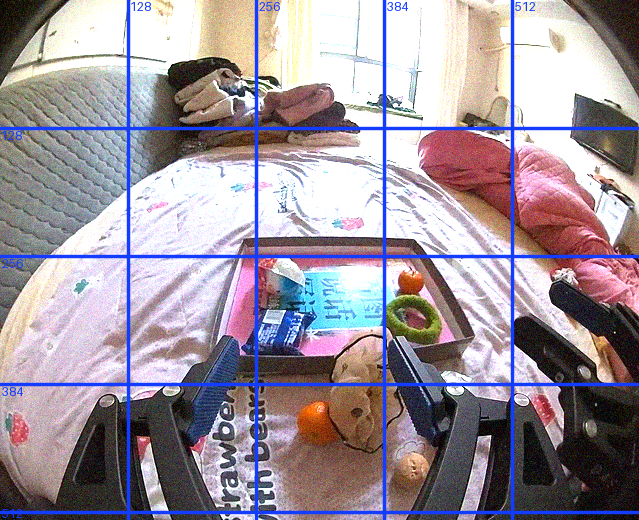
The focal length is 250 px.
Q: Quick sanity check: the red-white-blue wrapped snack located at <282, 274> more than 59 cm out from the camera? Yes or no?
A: no
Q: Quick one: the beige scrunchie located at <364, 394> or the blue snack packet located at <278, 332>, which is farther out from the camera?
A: the blue snack packet
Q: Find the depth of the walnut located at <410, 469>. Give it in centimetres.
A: 14.6 cm
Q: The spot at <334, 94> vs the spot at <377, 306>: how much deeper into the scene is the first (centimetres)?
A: 68.8 cm
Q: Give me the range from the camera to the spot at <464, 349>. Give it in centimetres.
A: 25.3 cm
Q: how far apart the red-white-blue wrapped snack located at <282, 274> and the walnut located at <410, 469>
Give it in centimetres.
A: 25.4 cm
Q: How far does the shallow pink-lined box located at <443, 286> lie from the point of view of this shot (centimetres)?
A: 32.1 cm
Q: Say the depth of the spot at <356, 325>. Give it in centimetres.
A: 29.2 cm
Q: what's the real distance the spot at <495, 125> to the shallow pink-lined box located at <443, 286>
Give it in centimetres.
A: 330.4 cm
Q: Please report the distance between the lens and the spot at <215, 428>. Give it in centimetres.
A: 18.1 cm
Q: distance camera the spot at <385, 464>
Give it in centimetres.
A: 16.7 cm
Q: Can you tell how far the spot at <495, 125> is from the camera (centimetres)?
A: 205.8 cm
